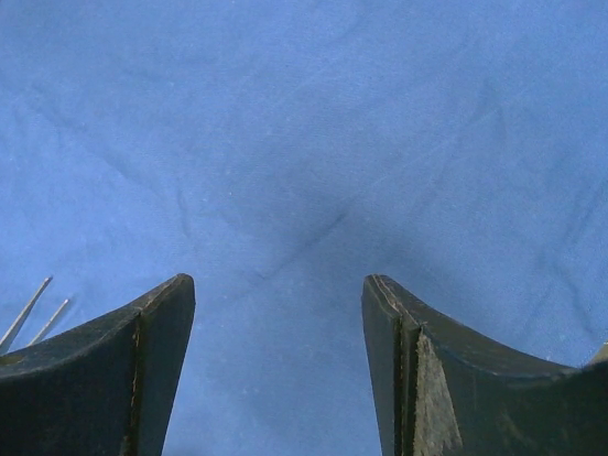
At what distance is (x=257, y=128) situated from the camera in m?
0.246

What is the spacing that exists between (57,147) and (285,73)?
0.150m

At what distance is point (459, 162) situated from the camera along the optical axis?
0.227 metres

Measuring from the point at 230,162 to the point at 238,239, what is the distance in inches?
1.74

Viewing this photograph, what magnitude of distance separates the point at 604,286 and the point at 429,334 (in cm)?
17.5

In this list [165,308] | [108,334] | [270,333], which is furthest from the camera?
[270,333]

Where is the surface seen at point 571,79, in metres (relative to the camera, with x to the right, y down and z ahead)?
(0.135, -0.075, 0.219)

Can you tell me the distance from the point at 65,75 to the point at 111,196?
83 mm

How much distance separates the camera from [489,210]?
0.733 ft

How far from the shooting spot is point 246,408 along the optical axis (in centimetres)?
24.3

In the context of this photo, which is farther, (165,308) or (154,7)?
(154,7)

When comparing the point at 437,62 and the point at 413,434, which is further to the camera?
the point at 437,62

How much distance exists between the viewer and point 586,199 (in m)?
0.216

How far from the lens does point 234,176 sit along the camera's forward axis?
9.74 inches

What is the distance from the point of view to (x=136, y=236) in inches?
10.12

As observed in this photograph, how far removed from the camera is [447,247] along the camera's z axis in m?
0.227

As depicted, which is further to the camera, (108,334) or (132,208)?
(132,208)

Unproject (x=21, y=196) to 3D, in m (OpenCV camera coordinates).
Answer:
(-0.179, -0.020, 0.271)

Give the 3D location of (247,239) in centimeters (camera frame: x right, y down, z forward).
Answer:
(-3.2, 0.7, 24.5)

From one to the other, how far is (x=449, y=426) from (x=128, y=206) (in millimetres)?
234

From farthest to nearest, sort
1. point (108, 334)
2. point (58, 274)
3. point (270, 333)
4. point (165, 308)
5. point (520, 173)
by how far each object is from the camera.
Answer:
point (58, 274) → point (270, 333) → point (520, 173) → point (165, 308) → point (108, 334)

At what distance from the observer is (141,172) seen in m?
0.257

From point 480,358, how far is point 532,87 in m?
0.195
